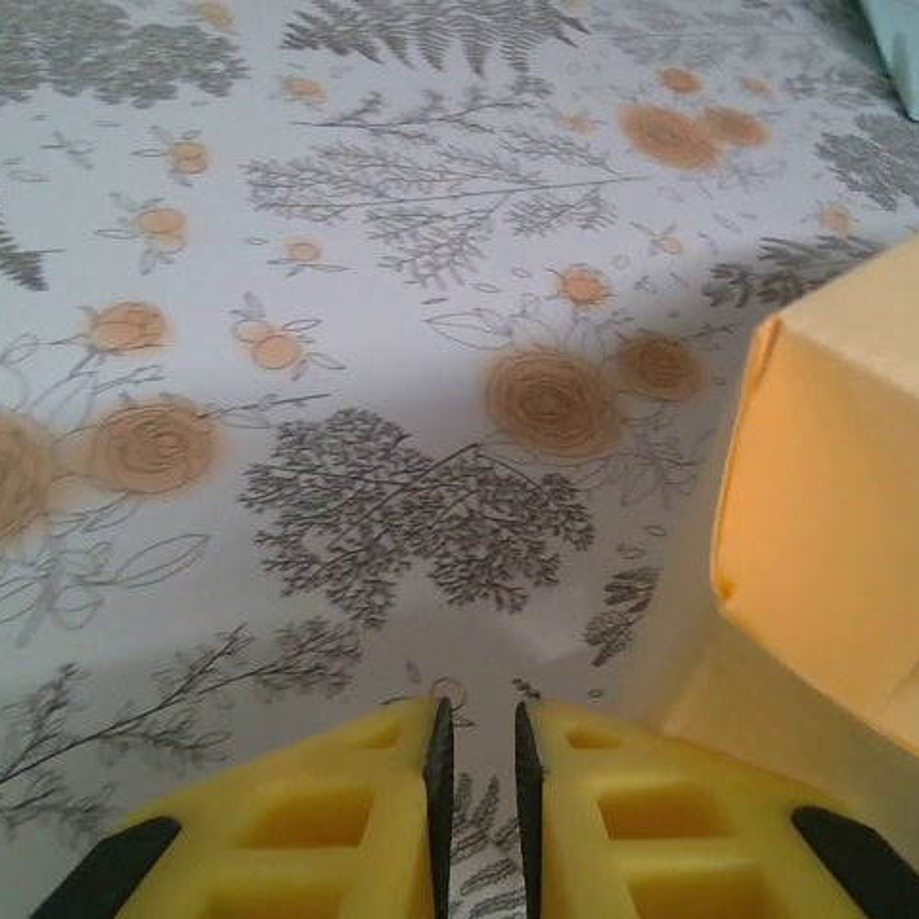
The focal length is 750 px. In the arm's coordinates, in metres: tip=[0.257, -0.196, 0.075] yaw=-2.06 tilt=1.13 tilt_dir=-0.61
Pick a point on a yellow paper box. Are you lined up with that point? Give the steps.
Yellow paper box: at (893, 636)
Where the gripper would land if lowered vertically: (410, 837)
Offset right in the picture ≈ 0.050 m
Offset up in the picture ≈ 0.010 m
Picture right, in the arm's axes = (cos(yaw), sin(yaw)) = (cos(-2.06), sin(-2.06)) = (-0.470, -0.883)
Picture up, in the arm's axes = (-sin(yaw), cos(yaw)) = (0.883, -0.470)
Move = offset right × picture right + offset up × picture up = 0.050 × (-0.470, -0.883) + 0.010 × (0.883, -0.470) = (-0.015, -0.049) m
Target = tip + move = (0.257, -0.196) + (-0.015, -0.049) = (0.242, -0.245) m
Distance to move = √((-0.015)² + (-0.049)²) = 0.051 m
Lined up (within 0.02 m)? 0.051 ≥ 0.02, so no
